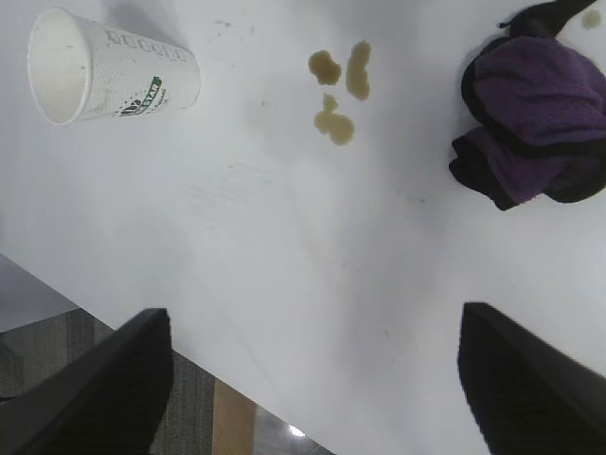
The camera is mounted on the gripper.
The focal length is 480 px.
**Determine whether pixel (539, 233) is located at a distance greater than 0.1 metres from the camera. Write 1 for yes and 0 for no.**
1

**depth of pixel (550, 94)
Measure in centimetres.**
approx. 23.8 centimetres

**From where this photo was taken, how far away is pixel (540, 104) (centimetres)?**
approx. 24.1 centimetres

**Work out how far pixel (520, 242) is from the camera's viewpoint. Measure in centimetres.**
approx. 29.6 centimetres

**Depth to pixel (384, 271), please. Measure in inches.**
approx. 13.9 inches

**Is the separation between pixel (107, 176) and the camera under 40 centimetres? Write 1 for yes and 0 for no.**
0

